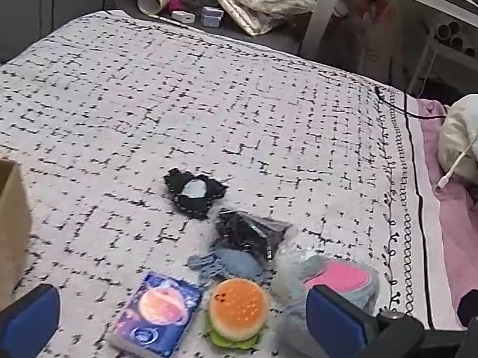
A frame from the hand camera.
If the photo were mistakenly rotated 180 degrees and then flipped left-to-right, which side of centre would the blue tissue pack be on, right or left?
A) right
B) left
B) left
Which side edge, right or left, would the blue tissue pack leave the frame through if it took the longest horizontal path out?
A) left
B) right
B) right
